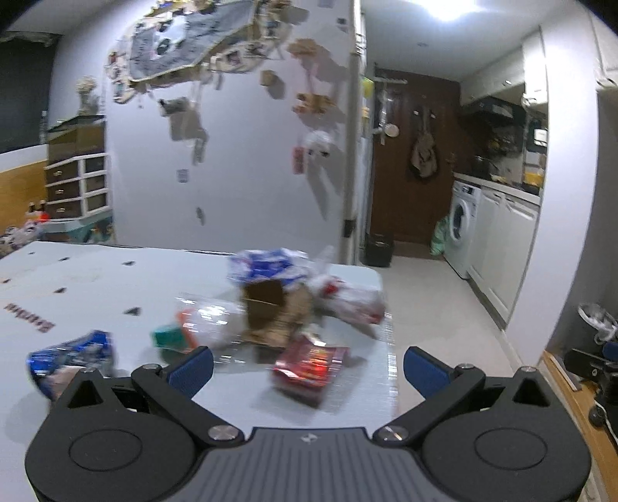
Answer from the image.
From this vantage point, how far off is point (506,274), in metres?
1.584m
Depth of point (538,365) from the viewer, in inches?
42.1in
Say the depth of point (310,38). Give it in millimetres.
776mm
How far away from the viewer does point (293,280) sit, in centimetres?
42.5cm
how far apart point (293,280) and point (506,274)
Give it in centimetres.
177.0cm
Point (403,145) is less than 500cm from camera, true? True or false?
true
